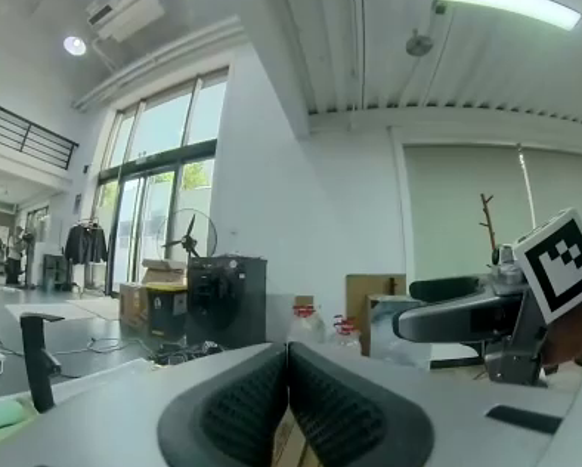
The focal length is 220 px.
Is point (247, 297) farther from the camera than point (110, 315), or is it the other way around? Reply in plain English.
Answer: The more distant is point (110, 315).
Point (237, 272) is how far from the camera, in metres? Reply in plain English.
Answer: Looks like 1.9 m.
What distance is point (288, 226) from the camera at, in metres? Reply in plain English.
Answer: Approximately 2.8 m.
